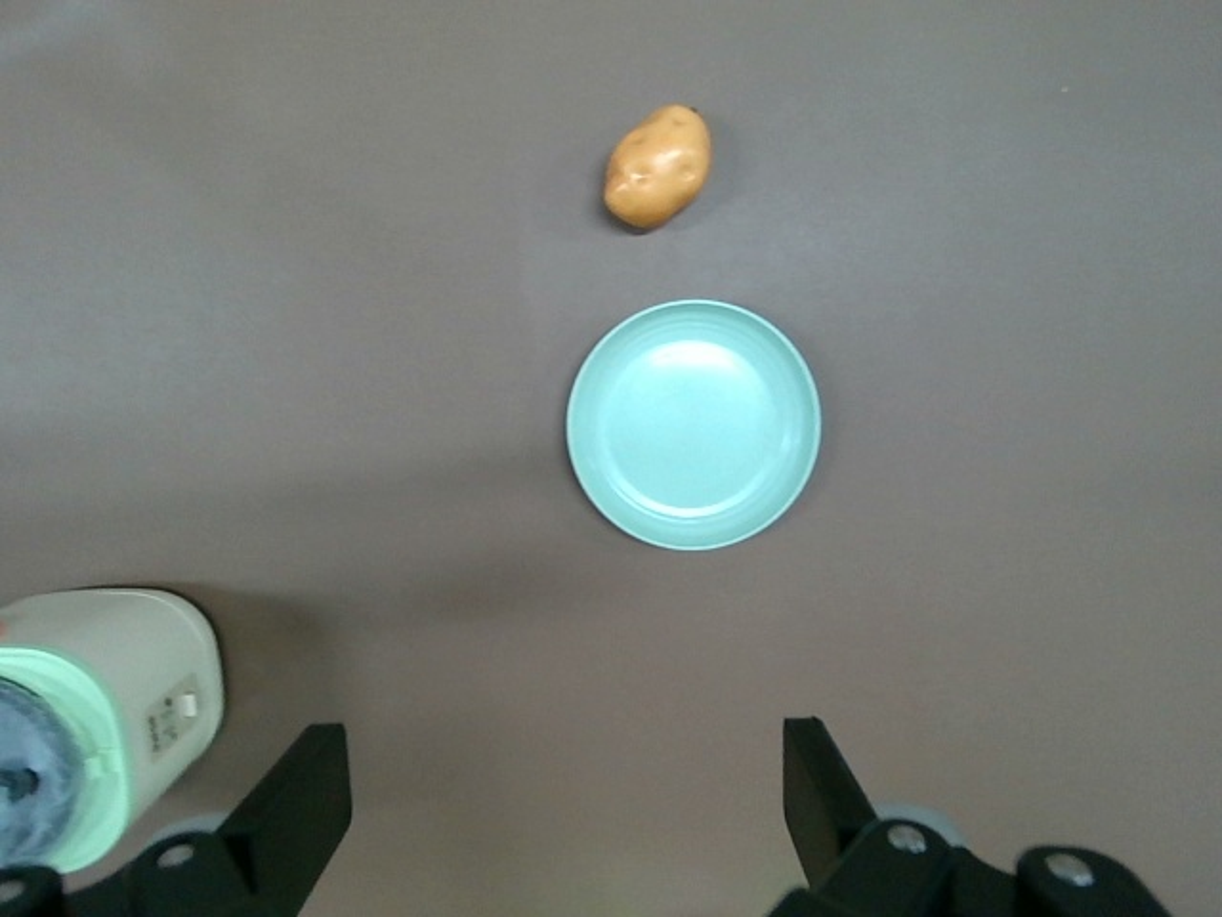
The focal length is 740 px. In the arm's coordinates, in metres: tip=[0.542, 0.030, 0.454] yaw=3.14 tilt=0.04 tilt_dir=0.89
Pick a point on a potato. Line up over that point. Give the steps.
Potato: at (659, 167)
Where the gripper would land: (623, 439)
Gap right in the image ≈ 0.031 m
Gap up in the image ≈ 0.199 m
Image right, in the arm's axes = (cos(yaw), sin(yaw)) = (cos(3.14), sin(3.14)) = (-1.000, 0.002)
Image up, in the arm's axes = (-sin(yaw), cos(yaw)) = (-0.002, -1.000)
Move = gap right × image right + gap up × image up = 0.031 × (-1.000, 0.002) + 0.199 × (-0.002, -1.000) = (-0.031, -0.199) m
Target = tip + move = (0.542, 0.030) + (-0.031, -0.199) = (0.511, -0.169) m
Distance to move = √((-0.031)² + (-0.199)²) = 0.201 m
Already lined up (within 0.02 m)? 0.201 ≥ 0.02, so no
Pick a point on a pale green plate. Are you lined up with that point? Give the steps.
Pale green plate: at (692, 426)
Where the gripper would land: (623, 439)
Gap right in the image ≈ 0.056 m
Gap up in the image ≈ 0.008 m
Image right, in the arm's axes = (cos(yaw), sin(yaw)) = (cos(3.14), sin(3.14)) = (-1.000, 0.002)
Image up, in the arm's axes = (-sin(yaw), cos(yaw)) = (-0.002, -1.000)
Move = gap right × image right + gap up × image up = 0.056 × (-1.000, 0.002) + 0.008 × (-0.002, -1.000) = (-0.056, -0.008) m
Target = tip + move = (0.542, 0.030) + (-0.056, -0.008) = (0.486, 0.022) m
Distance to move = √((-0.056)² + (-0.008)²) = 0.057 m
Lined up (within 0.02 m)? 0.057 ≥ 0.02, so no
